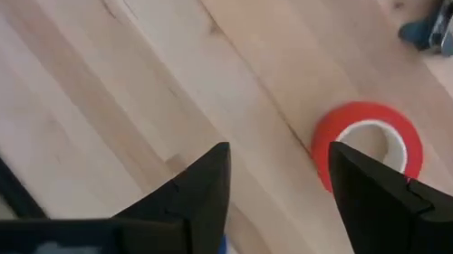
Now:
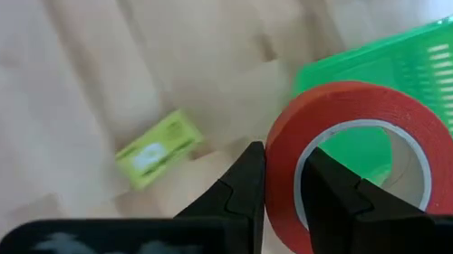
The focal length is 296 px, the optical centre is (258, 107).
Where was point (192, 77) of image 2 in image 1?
out of view
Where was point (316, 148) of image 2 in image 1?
on the gripper
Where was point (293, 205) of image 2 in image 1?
moved
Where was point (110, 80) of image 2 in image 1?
out of view
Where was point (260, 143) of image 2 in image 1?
on the gripper
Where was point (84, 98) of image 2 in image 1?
out of view
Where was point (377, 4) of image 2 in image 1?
out of view
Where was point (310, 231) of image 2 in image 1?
on the gripper
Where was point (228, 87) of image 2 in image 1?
out of view
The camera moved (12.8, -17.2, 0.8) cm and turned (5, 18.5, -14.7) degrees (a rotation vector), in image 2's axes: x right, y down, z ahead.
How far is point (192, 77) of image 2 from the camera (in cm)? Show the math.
Match in image 1: out of view, so can't triangulate
Depth ≈ 20.8 cm
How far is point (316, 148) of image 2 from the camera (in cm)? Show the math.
Match in image 1: it moves with the camera, so can't triangulate
Depth ≈ 9.6 cm
